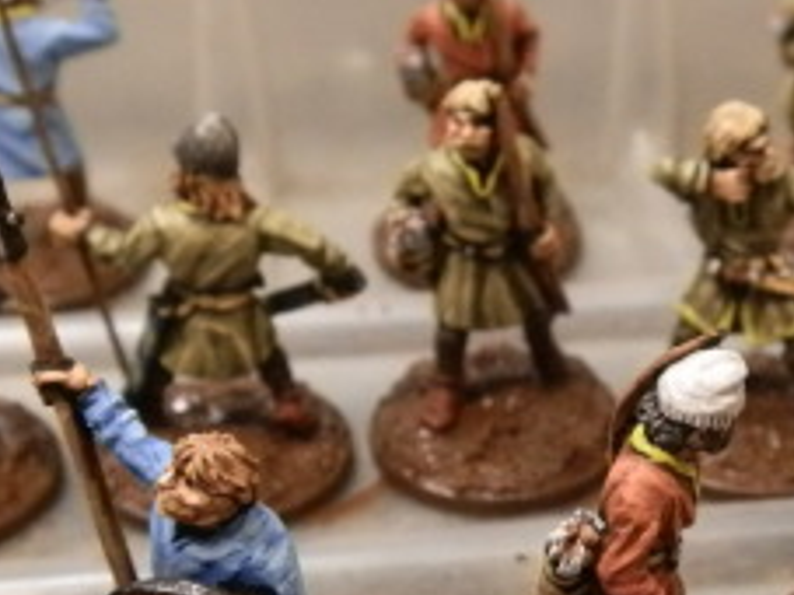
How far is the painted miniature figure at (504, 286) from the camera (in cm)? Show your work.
Opposite edges: (501, 84), (474, 513)
Real size ≈ 4.0 cm
Size in the image = √((501 − 474)² + (513 − 84)²) = 430 px
Focal length ≈ 1520 px
Distance from the camera = focal length × real size / size in the image = 1520 × 4.0 / 430 = 14.1 cm
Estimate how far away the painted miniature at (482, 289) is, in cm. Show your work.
Opposite edges: (501, 84), (474, 513)
Real size ≈ 4.0 cm
Size in the image = √((501 − 474)² + (513 − 84)²) = 430 px
Distance from the camera = focal length × real size / size in the image = 1520 × 4.0 / 430 = 14.1 cm
